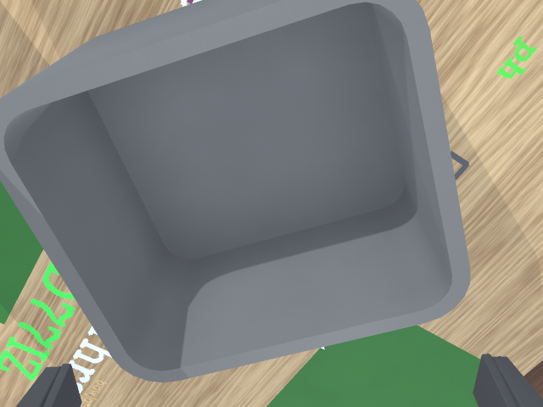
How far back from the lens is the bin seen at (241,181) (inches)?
10.5
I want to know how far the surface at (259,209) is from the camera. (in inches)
10.8
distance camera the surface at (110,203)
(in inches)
9.3
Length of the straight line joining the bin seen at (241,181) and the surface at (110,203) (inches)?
2.6
